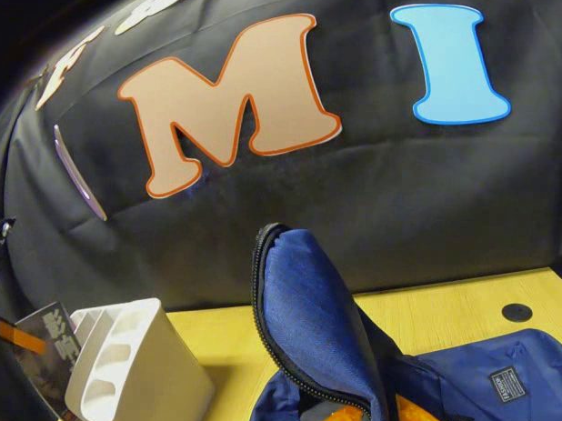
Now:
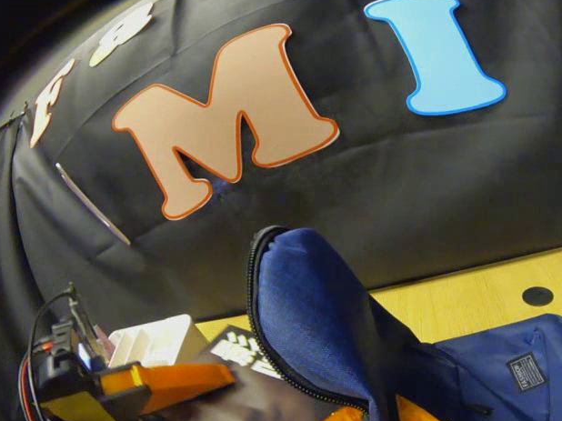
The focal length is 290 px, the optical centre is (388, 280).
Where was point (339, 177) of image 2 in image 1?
[333, 175]
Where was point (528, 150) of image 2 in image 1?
[523, 169]
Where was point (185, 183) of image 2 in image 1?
[176, 161]
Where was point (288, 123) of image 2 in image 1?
[293, 113]
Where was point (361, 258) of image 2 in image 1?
[344, 262]
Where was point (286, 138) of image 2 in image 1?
[287, 128]
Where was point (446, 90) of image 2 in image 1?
[453, 101]
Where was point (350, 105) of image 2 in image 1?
[357, 104]
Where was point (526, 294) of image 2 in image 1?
[505, 310]
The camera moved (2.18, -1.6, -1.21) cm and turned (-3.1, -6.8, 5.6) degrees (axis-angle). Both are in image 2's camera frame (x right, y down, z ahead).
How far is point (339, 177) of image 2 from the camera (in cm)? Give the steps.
Match in image 1: (333, 175)
Lens distortion: too large to triangulate
Estimated depth ≈ 40.9 cm
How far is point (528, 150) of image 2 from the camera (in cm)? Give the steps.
Match in image 1: (523, 169)
Lens distortion: too large to triangulate
Estimated depth ≈ 37.9 cm
